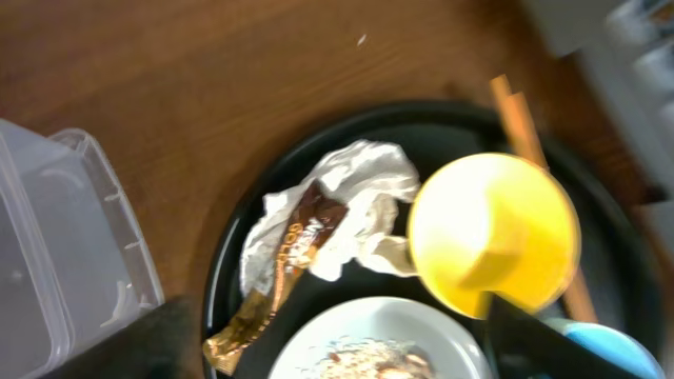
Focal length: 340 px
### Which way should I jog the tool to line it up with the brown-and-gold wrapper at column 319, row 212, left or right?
Left.

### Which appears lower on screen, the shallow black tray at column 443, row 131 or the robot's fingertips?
The robot's fingertips.

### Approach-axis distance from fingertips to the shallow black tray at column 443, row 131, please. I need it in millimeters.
227 mm.

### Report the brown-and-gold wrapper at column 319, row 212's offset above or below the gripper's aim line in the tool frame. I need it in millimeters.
Down by 56 mm.

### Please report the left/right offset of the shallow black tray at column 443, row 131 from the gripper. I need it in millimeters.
Right by 94 mm.

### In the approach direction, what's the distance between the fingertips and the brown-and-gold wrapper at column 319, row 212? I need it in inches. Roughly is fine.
6 in.

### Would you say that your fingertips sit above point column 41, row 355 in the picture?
Yes.

